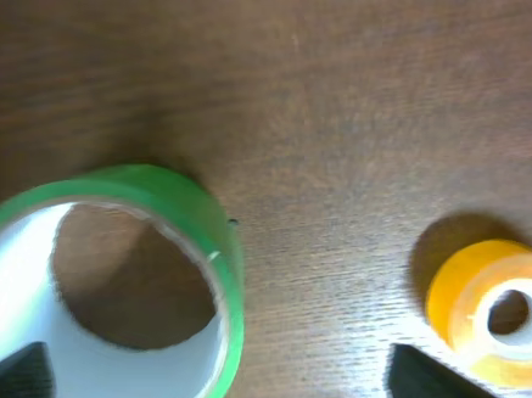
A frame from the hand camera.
<question>If the green tape roll at x=171, y=381 and the yellow tape roll at x=525, y=358 swapped places, on which side of the green tape roll at x=171, y=381 would the yellow tape roll at x=525, y=358 then be in the image, right or left?</question>
<answer>left</answer>
<question>Turned a quarter turn clockwise, would the yellow tape roll at x=525, y=358 sit above the green tape roll at x=171, y=381 in the picture?</question>
<answer>no</answer>
